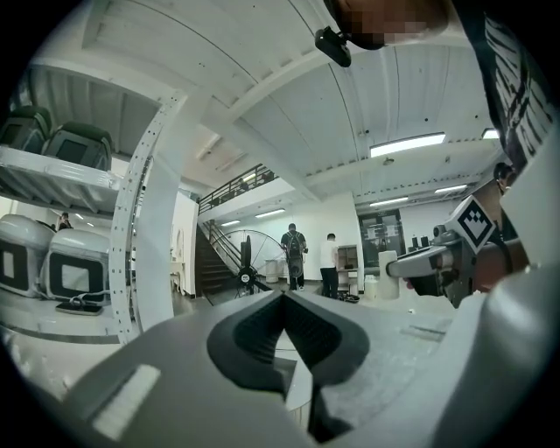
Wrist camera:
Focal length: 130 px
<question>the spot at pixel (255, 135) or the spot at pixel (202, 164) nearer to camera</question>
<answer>the spot at pixel (255, 135)</answer>
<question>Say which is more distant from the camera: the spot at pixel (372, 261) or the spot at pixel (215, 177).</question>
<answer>the spot at pixel (215, 177)</answer>
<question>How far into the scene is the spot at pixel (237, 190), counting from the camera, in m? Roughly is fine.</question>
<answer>approximately 4.6 meters</answer>
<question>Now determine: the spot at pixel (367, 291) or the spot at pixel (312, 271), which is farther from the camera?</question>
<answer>the spot at pixel (312, 271)</answer>
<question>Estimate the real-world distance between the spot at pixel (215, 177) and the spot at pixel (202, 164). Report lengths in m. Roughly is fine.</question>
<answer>approximately 1.0 meters</answer>
